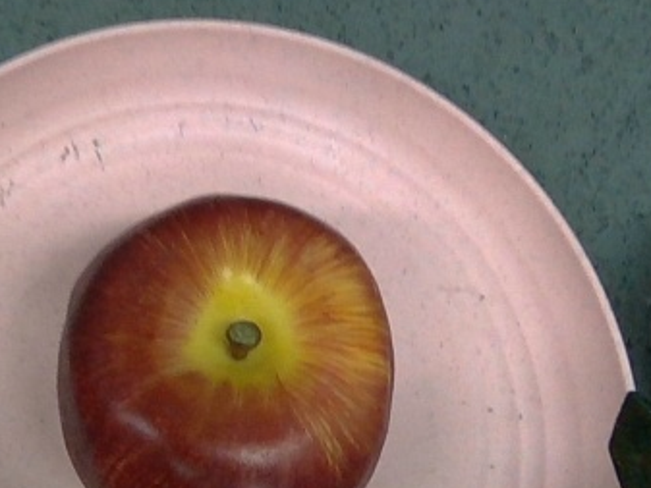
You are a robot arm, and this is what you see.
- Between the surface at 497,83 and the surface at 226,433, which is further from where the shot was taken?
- The surface at 497,83 is further away.
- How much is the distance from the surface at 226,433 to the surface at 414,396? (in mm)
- Close to 99 mm.
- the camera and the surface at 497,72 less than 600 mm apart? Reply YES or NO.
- YES
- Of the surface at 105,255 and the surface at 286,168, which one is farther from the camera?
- My answer is the surface at 286,168.
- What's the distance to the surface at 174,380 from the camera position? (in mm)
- 144 mm.
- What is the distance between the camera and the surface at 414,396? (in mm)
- 231 mm or so.
